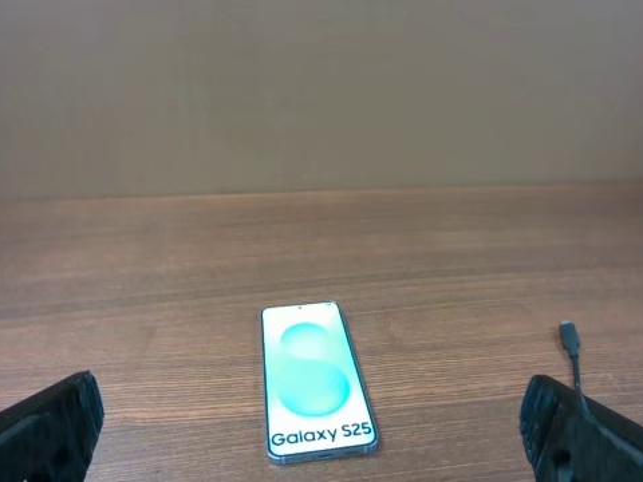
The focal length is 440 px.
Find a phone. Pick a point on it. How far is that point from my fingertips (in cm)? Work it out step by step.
Where the fingertips would meet: pixel (314, 395), depth ≈ 9.5 cm
Phone: pixel (322, 427), depth ≈ 27.9 cm
Ahead = object depth − fingertip depth = 27.9 − 9.5 = 18.4 cm
Right of the fingertips ≈ 0.3 cm
Down from the fingertips ≈ 8.6 cm
Distance = √(ahead² + right² + down²) = √(18.4² + 0.3² + 8.6²) = 20.3 cm
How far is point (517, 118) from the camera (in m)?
0.61
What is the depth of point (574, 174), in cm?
66.5
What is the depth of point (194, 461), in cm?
26.5
